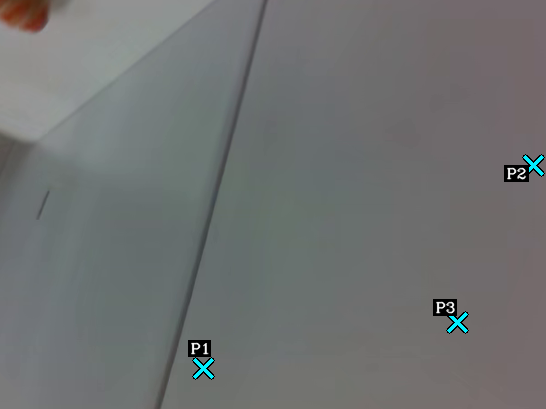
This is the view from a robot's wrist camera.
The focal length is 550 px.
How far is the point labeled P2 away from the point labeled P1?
17.2 centimeters.
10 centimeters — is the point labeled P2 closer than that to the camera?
No.
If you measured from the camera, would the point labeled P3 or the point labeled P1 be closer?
The point labeled P3.
